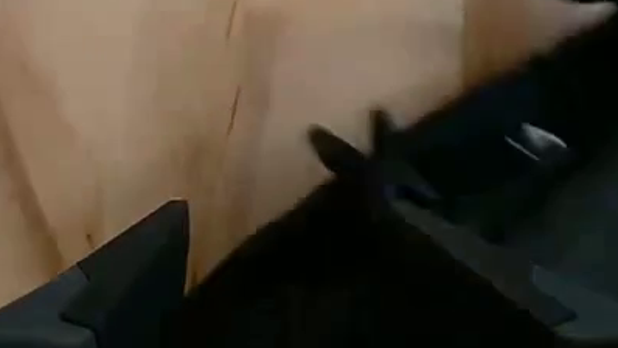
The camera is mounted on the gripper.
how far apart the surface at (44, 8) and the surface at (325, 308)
A straight line from the surface at (44, 8) to the surface at (325, 308) would be 14.5 cm long.
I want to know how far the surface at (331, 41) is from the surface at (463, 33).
Taking depth into account, the surface at (331, 41) and the surface at (463, 33) are 5.7 cm apart.
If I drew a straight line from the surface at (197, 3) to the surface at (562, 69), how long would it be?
The 3D distance between the surface at (197, 3) and the surface at (562, 69) comes to 14.0 cm.
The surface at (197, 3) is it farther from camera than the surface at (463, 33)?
No.
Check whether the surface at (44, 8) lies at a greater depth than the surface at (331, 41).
No.
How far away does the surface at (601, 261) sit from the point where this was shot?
The camera sees the surface at (601, 261) at a depth of 18.9 cm.
